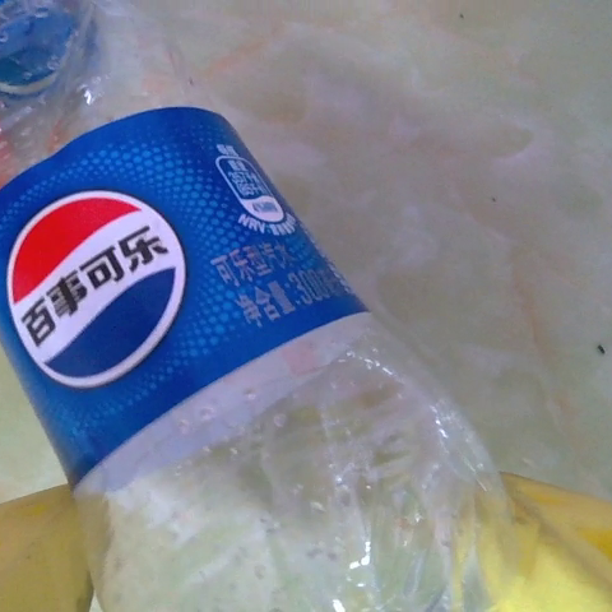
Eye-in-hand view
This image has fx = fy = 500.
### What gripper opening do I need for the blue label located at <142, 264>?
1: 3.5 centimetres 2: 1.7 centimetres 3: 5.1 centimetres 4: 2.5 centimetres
3

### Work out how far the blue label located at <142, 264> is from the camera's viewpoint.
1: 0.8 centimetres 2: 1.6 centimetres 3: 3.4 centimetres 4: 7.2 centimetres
4

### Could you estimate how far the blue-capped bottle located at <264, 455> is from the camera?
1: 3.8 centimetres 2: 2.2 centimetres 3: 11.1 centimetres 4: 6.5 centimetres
4

